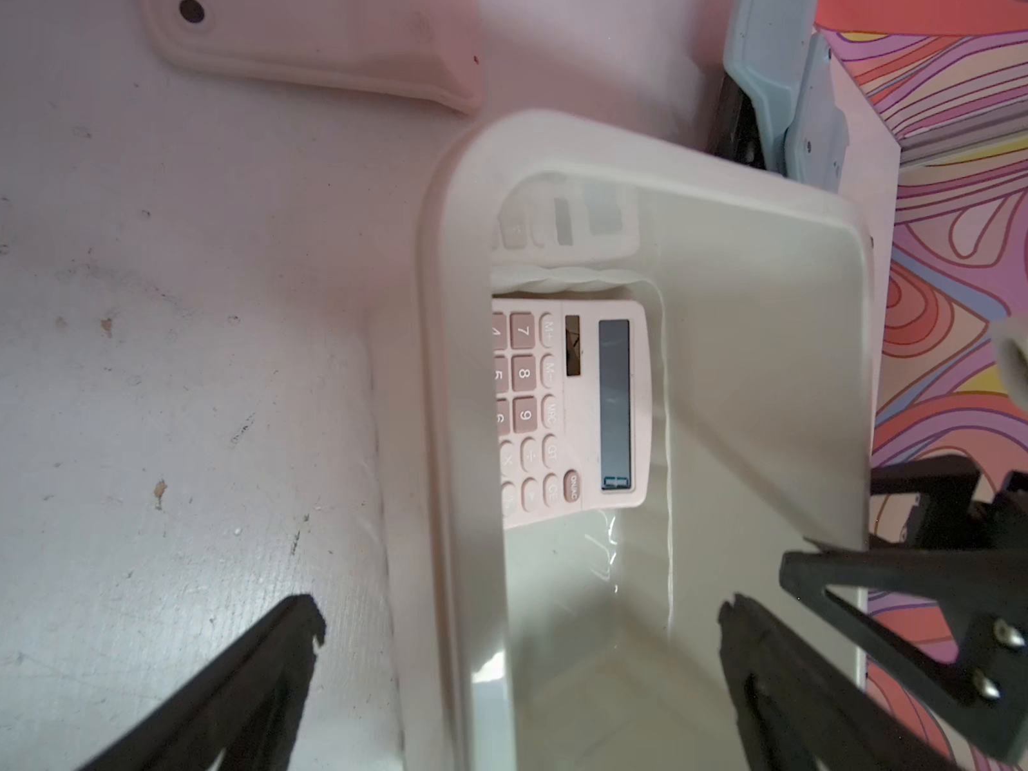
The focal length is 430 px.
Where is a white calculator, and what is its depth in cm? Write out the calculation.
Position in the image: (574, 404)
Endpoints: (569, 300), (578, 510)
Size in the image = √((578 - 569)² + (510 - 300)²) = 210 px
Physical size ≈ 11.3 cm
Depth = focal length · physical size / size in the image = 430 · 11.3 / 210 = 23.1 cm
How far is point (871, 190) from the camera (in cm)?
56.9
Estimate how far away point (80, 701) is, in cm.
16.0
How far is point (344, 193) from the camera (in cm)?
20.3
